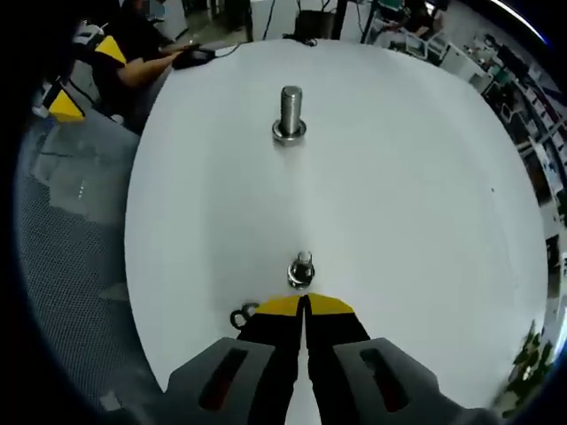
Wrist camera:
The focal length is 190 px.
[request] Is the larger stud near column 291, row 112 less than 0.21 metres away from where the picture was taken? Answer yes or no.
[reply] yes
[request] How far from the camera would you say the point at column 219, row 238 is (m)? Answer in a sentence.
[reply] It's roughly 0.161 metres from the lens.
[request] Tell me how far into the scene the point at column 407, row 256 sits, measured from the camera. In m, please. Answer in a sentence.
[reply] The depth is 0.165 metres.
[request] Distance from the larger stud near column 291, row 112 to the point at column 336, row 180 (m)? Answer in a sentence.
[reply] My estimate is 0.081 metres.
[request] Can you tell how far the point at column 371, row 300 is from the camera (m)? Tell me briefly.
[reply] About 0.150 metres.
[request] From this vantage point, how far off is the point at column 336, row 180 (m)? Answer in a sentence.
[reply] It's roughly 0.187 metres from the lens.
[request] Can you tell how far the point at column 291, row 175 is from the camera (m)? Tell me briefly.
[reply] Approximately 0.185 metres.
